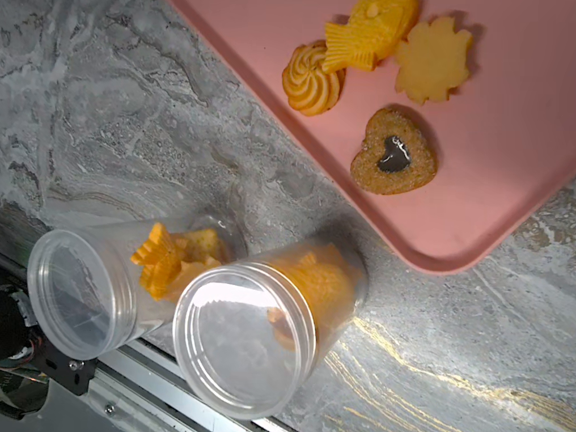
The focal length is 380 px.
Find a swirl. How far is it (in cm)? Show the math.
Pixel: (313, 88)
Opposite edges: (293, 54), (330, 107)
Size in the image = sqrt((330 - 293)**2 + (107 - 54)**2) = 65 px
True size ~ 4.0 cm
Depth = focal length * true size / size in the image = 380 * 4.0 / 65 = 23.4 cm
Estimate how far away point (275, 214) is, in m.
0.283
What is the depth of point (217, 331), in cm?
16.8
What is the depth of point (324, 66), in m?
0.233
